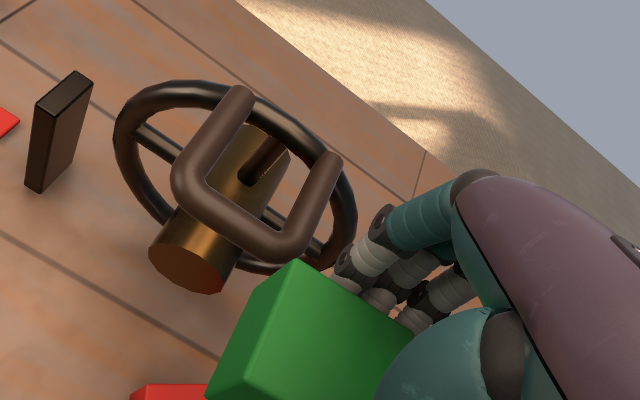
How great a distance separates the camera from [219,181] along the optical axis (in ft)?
0.993

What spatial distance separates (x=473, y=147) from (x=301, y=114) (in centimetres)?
178.7

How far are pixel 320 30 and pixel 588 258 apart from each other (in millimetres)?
2024

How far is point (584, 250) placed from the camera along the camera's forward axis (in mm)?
94

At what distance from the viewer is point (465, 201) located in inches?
4.99

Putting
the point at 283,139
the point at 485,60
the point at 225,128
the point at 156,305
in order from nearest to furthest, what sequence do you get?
1. the point at 225,128
2. the point at 283,139
3. the point at 156,305
4. the point at 485,60

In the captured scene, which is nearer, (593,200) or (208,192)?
(208,192)

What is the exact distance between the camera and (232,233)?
0.219 metres

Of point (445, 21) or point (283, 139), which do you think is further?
point (445, 21)

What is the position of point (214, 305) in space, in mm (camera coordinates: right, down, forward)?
(-90, 90, 415)

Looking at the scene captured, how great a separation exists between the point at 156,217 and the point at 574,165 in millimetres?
2753

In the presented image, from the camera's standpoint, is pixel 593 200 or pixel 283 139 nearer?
pixel 283 139

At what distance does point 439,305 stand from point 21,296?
0.299 m

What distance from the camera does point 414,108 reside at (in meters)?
2.095

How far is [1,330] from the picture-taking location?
0.329 m

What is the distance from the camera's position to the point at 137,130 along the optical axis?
1.007 feet

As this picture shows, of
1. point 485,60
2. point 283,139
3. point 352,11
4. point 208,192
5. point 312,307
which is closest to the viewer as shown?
point 312,307

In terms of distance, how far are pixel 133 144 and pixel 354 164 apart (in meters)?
0.310

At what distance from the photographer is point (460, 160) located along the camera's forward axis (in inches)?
82.86

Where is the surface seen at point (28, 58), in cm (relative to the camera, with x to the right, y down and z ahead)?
(-25.5, -12.4, 42.5)

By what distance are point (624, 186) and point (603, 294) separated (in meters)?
3.307

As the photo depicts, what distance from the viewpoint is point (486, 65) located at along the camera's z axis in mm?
2634

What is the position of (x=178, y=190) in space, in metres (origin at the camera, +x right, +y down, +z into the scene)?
(-0.062, -0.004, 0.215)
